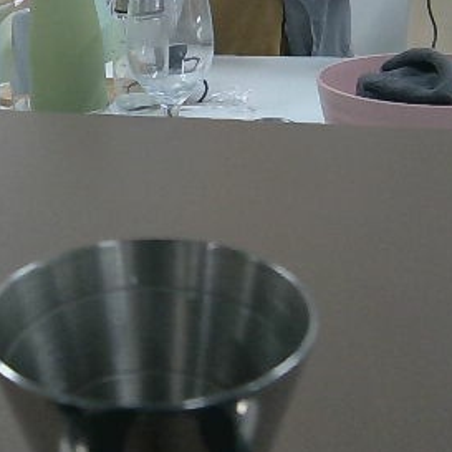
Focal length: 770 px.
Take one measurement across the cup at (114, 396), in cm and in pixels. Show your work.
Real size ≈ 3.8 cm
Opposite edges: (5, 396), (292, 396)
Size in the image = 292 - 5 = 287 px
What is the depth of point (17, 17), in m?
0.780
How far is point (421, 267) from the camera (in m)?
0.356
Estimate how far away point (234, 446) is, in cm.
10.0
